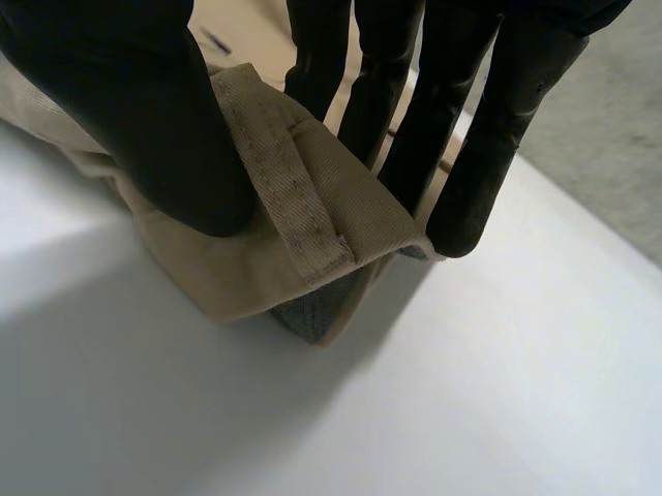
the surface at (653, 275) distance from lens: 55 centimetres
the surface at (627, 24) observed depth: 51 centimetres
camera depth of the surface at (630, 50): 51 centimetres
the surface at (649, 214) distance from lens: 56 centimetres
Euclidean the surface at (649, 214)–the surface at (630, 50): 22 centimetres
real distance the surface at (618, 102) to the surface at (607, 90): 2 centimetres
